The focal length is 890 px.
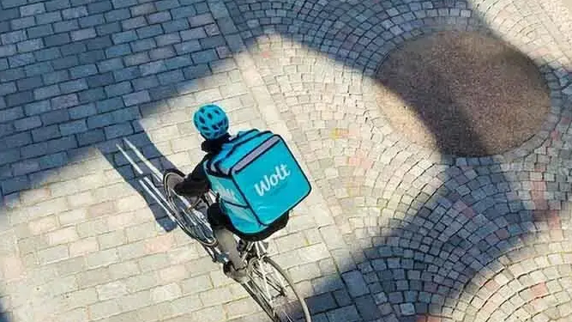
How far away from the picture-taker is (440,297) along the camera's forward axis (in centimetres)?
852

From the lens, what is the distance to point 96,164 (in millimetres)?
9156

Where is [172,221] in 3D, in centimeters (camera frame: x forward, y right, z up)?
(882, -113, -60)

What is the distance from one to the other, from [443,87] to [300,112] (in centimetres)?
171

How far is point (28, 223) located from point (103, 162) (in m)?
1.02

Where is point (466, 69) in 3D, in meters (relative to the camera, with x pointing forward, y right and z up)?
(10.42, 2.07, 1.04)

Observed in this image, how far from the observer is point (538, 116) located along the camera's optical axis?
10.1 m

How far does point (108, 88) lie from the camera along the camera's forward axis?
31.8 ft

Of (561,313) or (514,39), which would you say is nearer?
(561,313)

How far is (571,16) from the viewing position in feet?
36.5

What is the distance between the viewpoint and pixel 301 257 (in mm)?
8700

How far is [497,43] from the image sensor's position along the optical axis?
35.3 feet

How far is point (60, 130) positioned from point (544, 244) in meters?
5.11

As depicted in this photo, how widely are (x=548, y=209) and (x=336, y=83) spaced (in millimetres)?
2635

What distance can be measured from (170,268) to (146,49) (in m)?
2.80

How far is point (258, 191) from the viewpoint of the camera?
21.8ft

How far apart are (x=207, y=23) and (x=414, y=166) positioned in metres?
2.93

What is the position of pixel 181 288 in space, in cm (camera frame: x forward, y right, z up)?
(840, -99, -121)

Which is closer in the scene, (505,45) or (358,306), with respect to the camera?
(358,306)

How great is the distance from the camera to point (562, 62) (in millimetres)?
10630
